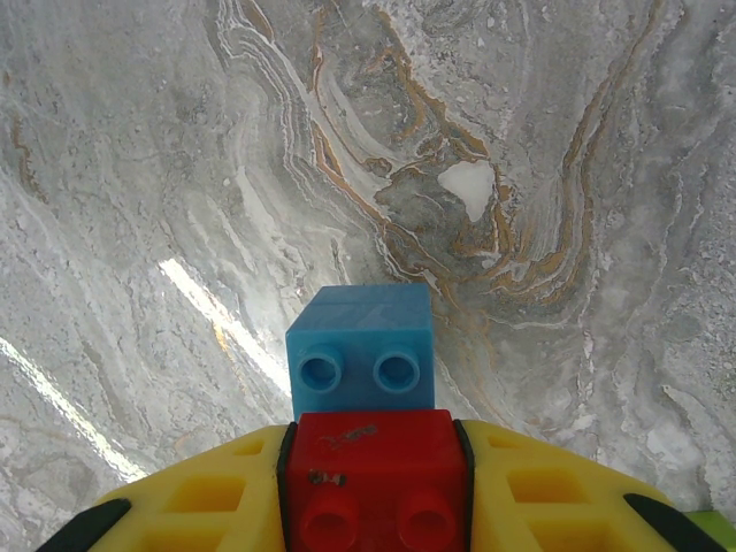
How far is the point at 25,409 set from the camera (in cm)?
19.5

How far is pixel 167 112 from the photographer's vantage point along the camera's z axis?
163mm

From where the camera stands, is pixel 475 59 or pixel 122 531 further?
pixel 475 59

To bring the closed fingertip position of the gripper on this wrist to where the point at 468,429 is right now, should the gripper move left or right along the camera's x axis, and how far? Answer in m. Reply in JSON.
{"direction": "right", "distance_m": 0.018}

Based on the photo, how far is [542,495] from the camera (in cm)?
7.1

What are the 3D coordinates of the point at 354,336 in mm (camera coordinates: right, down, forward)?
(-3, 12, 93)

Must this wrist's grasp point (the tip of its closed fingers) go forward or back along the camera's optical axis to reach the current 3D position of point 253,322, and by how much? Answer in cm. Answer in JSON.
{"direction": "forward", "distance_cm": 8.6}

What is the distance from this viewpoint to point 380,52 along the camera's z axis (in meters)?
0.15

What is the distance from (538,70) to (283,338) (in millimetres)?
135

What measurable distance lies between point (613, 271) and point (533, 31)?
89mm

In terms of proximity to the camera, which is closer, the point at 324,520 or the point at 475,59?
the point at 324,520

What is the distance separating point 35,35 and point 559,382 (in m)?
0.23

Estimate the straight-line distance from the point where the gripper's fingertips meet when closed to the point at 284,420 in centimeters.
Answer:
10.4

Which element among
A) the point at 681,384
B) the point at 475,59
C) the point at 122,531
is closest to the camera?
the point at 122,531

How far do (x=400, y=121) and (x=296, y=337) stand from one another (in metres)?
0.10

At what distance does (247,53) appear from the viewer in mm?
157

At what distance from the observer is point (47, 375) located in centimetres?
19.1

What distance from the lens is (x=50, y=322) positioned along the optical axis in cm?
18.5

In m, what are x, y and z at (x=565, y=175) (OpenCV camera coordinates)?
(0.069, -0.036, 0.159)

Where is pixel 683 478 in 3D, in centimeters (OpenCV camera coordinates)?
(12.8, 8.3, 18.1)

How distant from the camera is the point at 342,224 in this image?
16.8 cm

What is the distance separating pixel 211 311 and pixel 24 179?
0.09 m

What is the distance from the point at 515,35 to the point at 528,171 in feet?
0.15

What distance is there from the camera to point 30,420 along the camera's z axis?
196 mm

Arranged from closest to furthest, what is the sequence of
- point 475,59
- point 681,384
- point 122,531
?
point 122,531
point 475,59
point 681,384

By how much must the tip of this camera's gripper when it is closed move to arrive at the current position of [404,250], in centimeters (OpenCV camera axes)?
(1.2, -4.5, 7.5)
